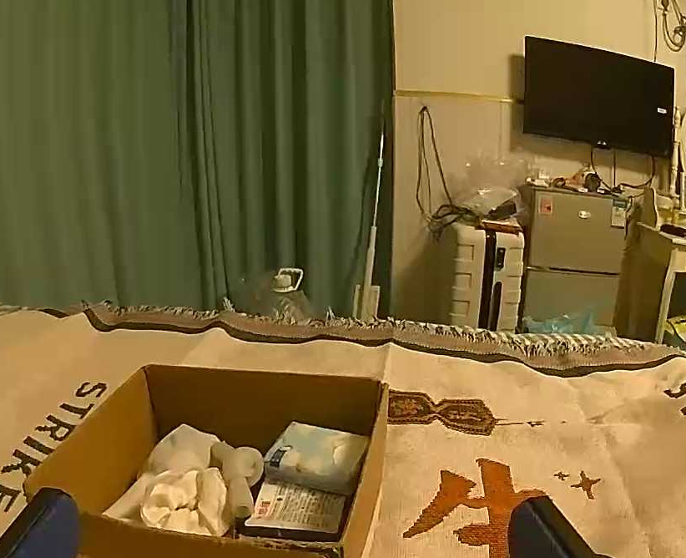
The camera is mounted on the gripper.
Prompt: The spot at (163, 330) vs the spot at (560, 87), which is nearer the lens?
[A] the spot at (560, 87) [B] the spot at (163, 330)
Response: B

Prompt: Tell me the distance from the viewpoint to the spot at (58, 6).
[A] 5.46 metres [B] 2.59 metres [C] 1.22 metres
Response: C

Prompt: What's the range from the camera to the spot at (400, 65)?
[A] 2.11 metres [B] 1.21 metres
Response: A

